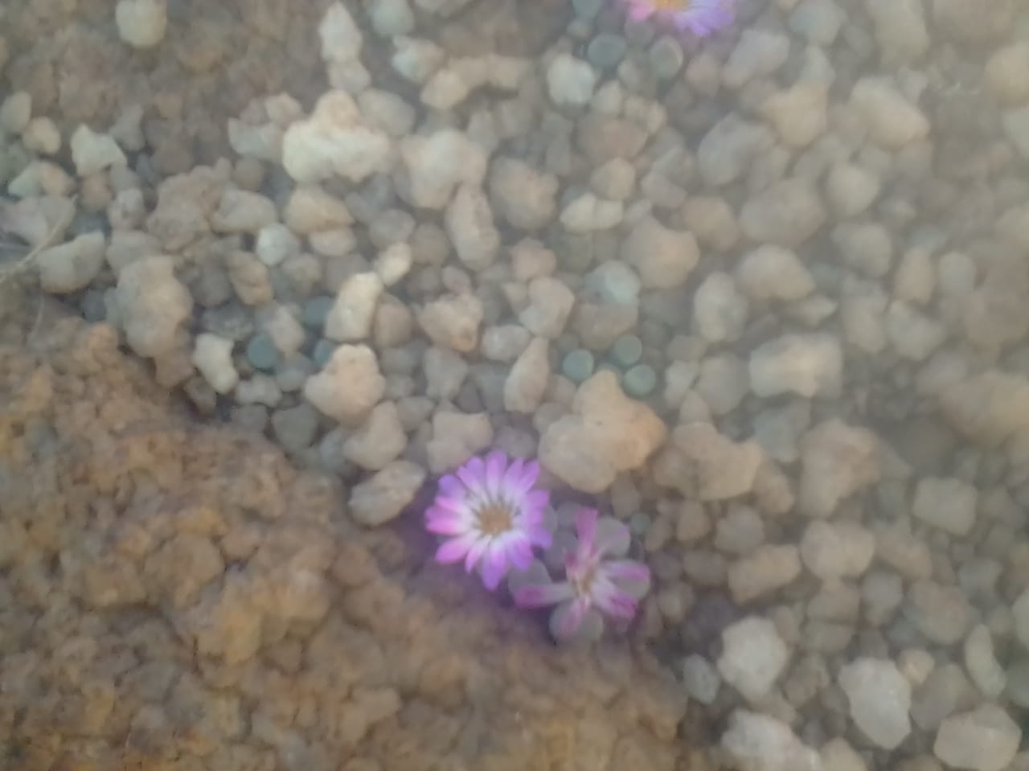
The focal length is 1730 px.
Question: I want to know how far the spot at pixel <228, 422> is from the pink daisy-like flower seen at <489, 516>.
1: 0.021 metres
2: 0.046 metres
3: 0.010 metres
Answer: 2

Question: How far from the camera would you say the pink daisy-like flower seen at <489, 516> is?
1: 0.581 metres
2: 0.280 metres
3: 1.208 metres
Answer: 2

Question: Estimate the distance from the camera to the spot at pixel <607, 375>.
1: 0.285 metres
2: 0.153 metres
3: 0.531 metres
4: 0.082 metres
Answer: 1

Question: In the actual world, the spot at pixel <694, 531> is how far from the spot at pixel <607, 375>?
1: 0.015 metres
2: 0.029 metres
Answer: 2

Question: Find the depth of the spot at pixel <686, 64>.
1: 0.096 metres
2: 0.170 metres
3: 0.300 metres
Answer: 3

